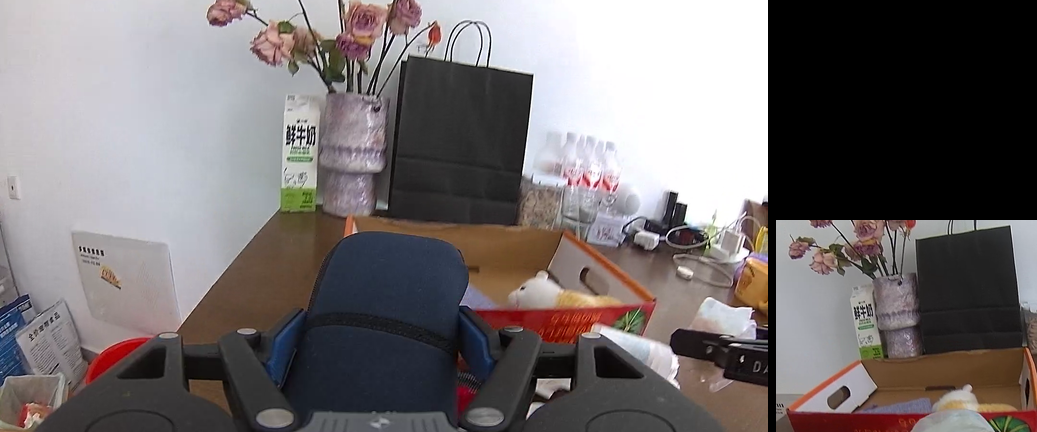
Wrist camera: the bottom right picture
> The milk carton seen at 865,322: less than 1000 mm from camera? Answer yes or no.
yes
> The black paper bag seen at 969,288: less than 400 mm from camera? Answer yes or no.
no
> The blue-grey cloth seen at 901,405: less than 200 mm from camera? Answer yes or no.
no
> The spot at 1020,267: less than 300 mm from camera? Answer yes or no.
no
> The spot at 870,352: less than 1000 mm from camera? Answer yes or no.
yes
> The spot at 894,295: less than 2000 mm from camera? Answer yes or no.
yes
